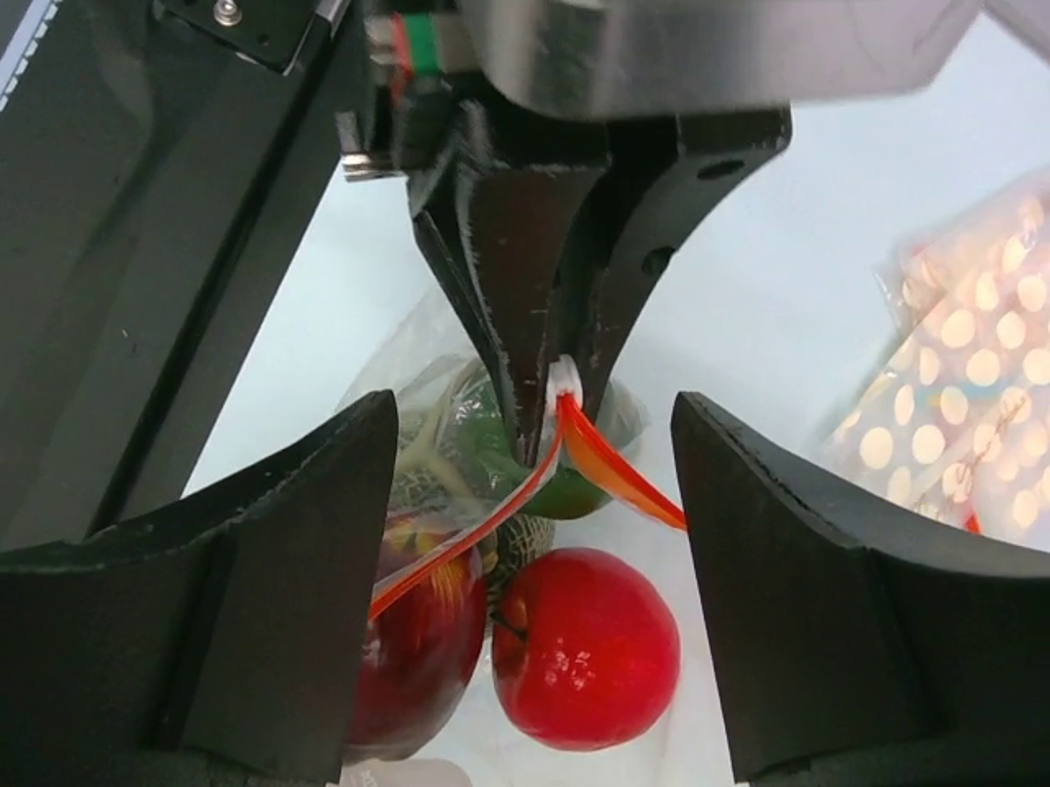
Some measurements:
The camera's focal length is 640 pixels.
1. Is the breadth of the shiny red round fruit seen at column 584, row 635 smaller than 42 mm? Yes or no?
No.
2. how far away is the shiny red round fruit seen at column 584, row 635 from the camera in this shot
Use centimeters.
About 25 cm.
